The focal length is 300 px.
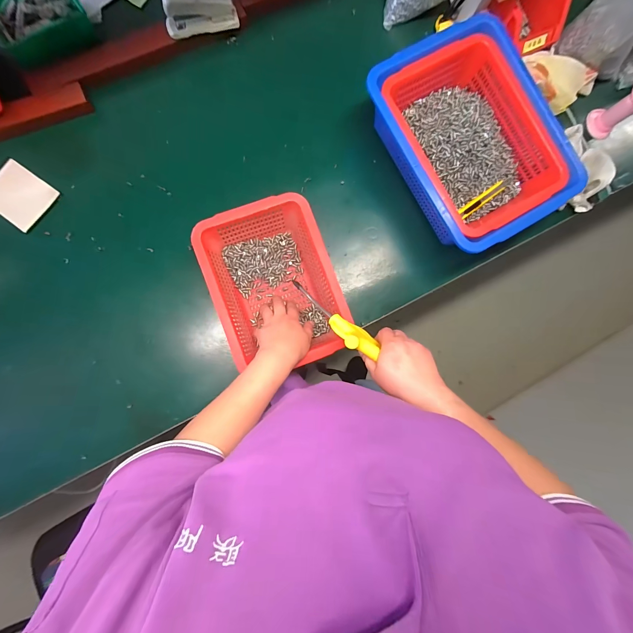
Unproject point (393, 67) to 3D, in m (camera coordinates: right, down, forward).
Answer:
(0.127, -0.411, 0.489)

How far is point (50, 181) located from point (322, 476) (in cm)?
67.9

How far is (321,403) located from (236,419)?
0.11 metres

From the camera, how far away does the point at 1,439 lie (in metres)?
0.58

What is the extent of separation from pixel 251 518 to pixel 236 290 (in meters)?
0.40

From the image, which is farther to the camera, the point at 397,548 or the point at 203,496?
the point at 203,496

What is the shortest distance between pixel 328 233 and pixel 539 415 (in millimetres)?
581

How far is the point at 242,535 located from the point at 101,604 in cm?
8.1

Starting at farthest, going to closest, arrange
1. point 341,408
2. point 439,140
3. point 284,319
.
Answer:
point 439,140 → point 284,319 → point 341,408

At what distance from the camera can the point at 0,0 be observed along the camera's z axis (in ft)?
1.57

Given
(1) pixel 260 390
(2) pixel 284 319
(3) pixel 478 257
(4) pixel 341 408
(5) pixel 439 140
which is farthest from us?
(3) pixel 478 257

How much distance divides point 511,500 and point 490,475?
1.9 centimetres

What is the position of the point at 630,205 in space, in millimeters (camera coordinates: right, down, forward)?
(2034, -720, 1914)

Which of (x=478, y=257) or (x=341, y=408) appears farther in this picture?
(x=478, y=257)

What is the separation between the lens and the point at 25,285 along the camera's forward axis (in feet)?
1.79

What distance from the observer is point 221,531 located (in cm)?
18.6

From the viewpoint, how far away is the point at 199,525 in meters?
0.18

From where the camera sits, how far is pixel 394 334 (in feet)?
1.40

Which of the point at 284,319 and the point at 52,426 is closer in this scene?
the point at 284,319

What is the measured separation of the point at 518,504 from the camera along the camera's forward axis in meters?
0.21

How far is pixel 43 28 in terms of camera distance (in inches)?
19.22

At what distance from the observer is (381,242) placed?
590mm

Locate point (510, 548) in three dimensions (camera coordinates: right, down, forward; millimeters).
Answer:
(123, 146, 187)
